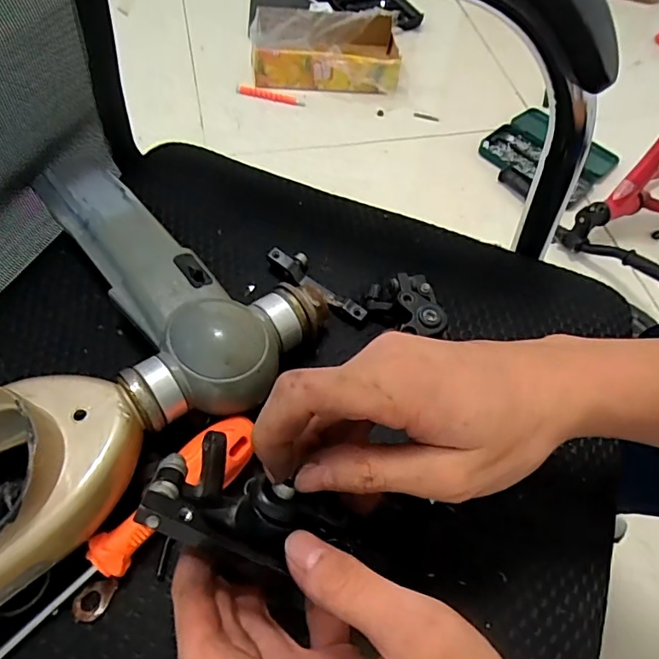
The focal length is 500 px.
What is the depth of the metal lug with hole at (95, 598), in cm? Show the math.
Opposite edges: (114, 579), (75, 621)
Actual size ≈ 3.0 cm
Size in pixels = √((114 − 75)² + (621 − 579)²) = 57 px
Depth = focal length × actual size ÷ size in pixels = 500 × 3.0 ÷ 57 = 26.3 cm
